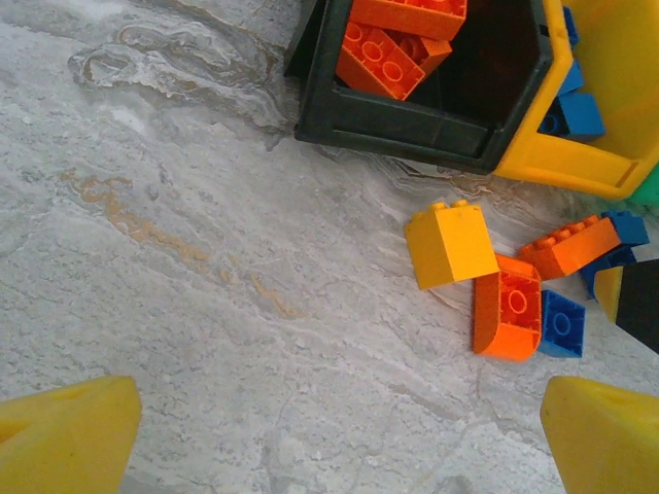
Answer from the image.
From the jaws, the small black plastic bin at (458, 120) is off to the right as seen in the photo.
Carrying the small black plastic bin at (458, 120) to the yellow bin at (616, 51) means a horizontal move to the right in the frame.
The vertical direction in the image that takes the gripper away from the yellow bin at (616, 51) is down.
